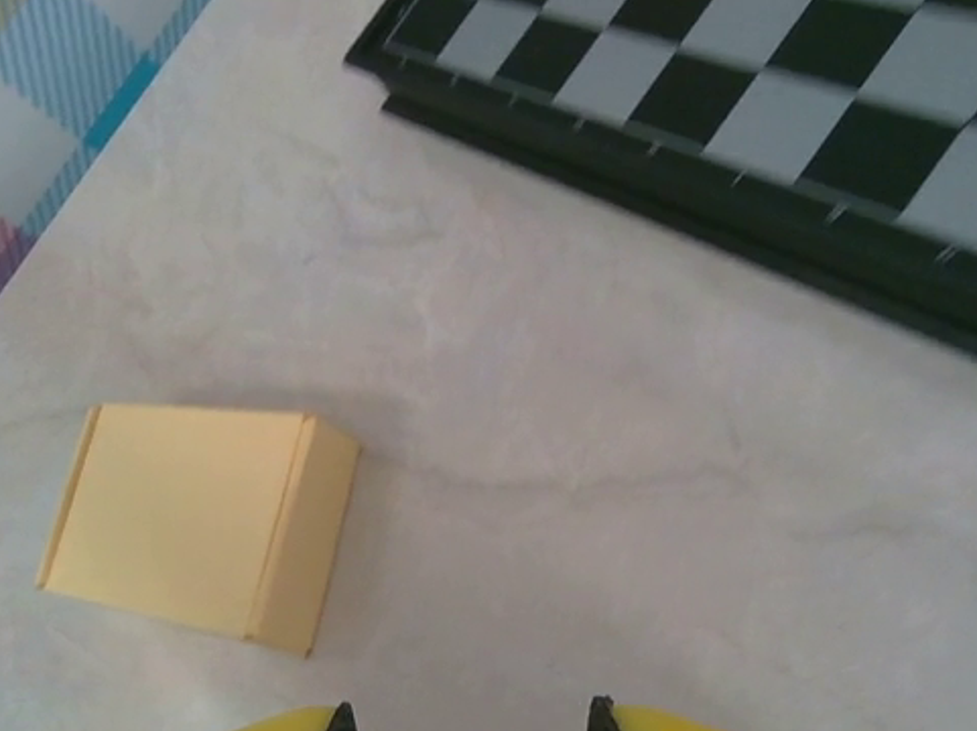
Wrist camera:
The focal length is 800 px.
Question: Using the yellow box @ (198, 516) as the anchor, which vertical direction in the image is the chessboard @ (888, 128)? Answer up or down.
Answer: up

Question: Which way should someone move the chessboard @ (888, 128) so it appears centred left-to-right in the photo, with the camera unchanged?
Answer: left

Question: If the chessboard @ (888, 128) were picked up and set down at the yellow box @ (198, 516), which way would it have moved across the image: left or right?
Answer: left

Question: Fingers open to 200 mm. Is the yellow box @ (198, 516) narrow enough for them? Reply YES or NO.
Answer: YES

